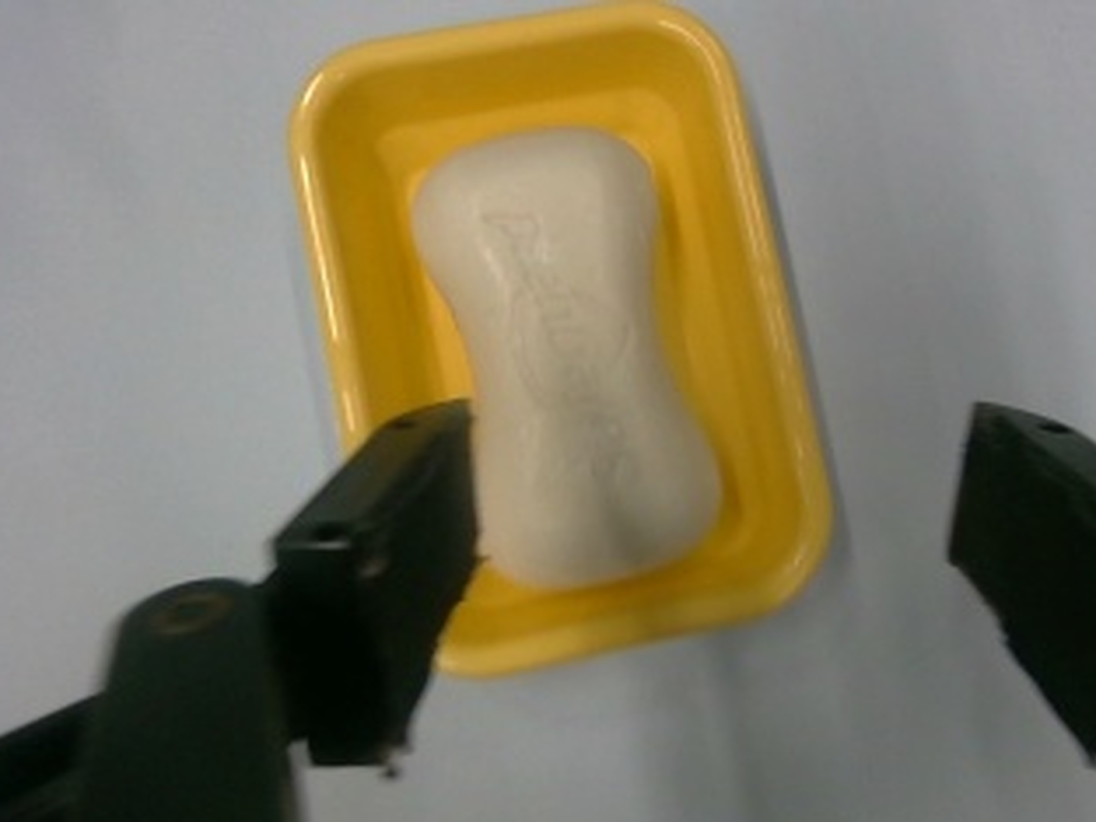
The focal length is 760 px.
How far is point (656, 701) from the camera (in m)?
0.183
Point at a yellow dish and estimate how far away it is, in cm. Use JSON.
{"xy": [618, 68], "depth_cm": 16.3}
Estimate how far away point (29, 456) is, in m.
0.177
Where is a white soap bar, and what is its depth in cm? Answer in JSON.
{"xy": [533, 208], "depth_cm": 14.4}
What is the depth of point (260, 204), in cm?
18.3
